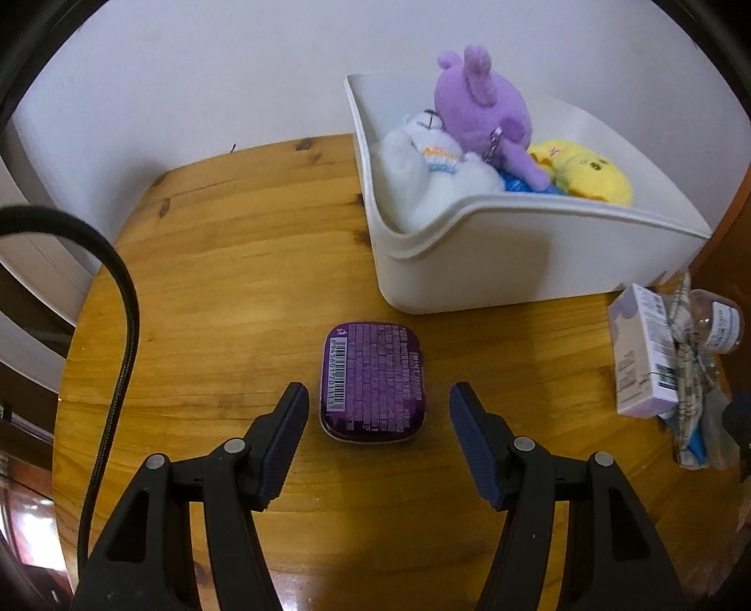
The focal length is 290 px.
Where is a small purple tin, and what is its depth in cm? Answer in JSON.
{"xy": [371, 378], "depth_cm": 12.1}
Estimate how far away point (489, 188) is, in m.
0.14
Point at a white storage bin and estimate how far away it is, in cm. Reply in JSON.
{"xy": [499, 249], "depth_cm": 11.1}
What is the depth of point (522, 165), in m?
0.14
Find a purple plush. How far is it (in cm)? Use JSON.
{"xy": [481, 109], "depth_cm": 13.9}
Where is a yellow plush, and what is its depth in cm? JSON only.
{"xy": [577, 170], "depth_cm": 15.3}
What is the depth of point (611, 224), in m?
0.10
